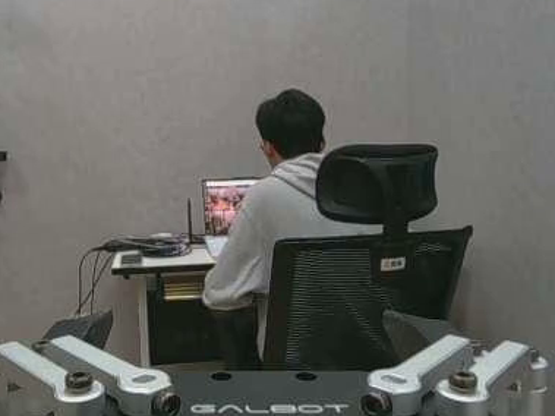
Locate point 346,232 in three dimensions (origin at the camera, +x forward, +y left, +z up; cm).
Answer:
(141.9, -16.5, -5.8)

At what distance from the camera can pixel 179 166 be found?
2.34 meters

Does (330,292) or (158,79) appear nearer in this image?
(330,292)

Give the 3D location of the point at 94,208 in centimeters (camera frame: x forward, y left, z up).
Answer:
(228.9, 74.9, -0.3)

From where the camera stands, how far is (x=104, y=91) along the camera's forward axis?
2244 mm

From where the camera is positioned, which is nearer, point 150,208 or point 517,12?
point 517,12

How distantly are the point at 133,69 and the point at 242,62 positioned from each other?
445 millimetres

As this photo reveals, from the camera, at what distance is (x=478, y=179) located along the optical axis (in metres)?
2.02

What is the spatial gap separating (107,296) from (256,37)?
1.24 m

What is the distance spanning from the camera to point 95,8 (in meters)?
2.20

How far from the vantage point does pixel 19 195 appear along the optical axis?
2220 mm

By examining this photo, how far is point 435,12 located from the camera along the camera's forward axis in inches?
88.03

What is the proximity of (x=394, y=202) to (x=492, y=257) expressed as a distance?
3.265ft

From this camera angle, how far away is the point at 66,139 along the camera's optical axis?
7.329ft

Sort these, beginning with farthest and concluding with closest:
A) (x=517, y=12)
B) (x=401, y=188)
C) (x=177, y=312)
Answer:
(x=177, y=312)
(x=517, y=12)
(x=401, y=188)

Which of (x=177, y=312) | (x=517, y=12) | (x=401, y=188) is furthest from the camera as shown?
(x=177, y=312)

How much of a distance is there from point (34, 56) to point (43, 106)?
0.20 metres

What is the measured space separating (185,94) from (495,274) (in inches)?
52.49

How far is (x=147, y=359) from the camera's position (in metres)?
2.14

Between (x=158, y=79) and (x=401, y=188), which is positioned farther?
(x=158, y=79)

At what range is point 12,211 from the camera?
87.42 inches

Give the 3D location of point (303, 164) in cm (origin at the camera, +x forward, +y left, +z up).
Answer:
(149.4, -6.6, 11.2)

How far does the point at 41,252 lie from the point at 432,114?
1660 millimetres
